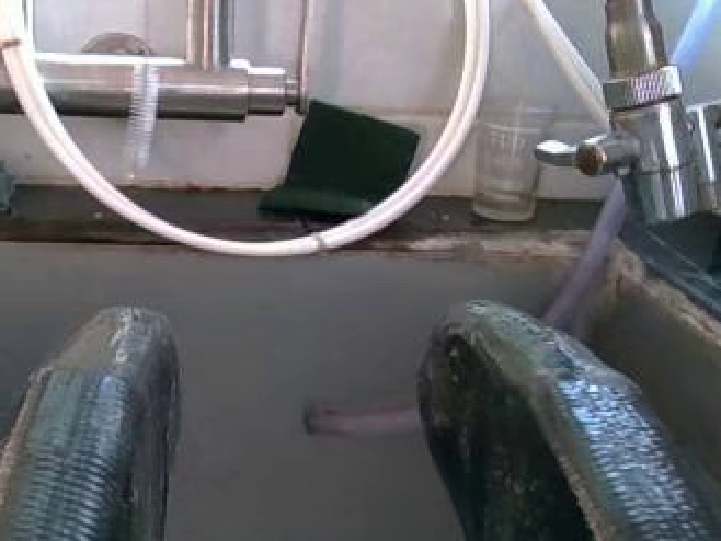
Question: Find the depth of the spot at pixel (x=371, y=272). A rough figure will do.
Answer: Somewhere near 45 cm.

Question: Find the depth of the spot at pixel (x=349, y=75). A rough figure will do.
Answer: Somewhere near 47 cm.

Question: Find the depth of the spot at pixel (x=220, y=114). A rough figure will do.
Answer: Somewhere near 42 cm.

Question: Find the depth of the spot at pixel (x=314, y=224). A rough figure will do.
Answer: Somewhere near 44 cm.

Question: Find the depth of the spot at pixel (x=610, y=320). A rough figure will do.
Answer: Somewhere near 45 cm.

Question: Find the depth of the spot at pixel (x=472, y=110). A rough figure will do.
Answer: Somewhere near 46 cm.

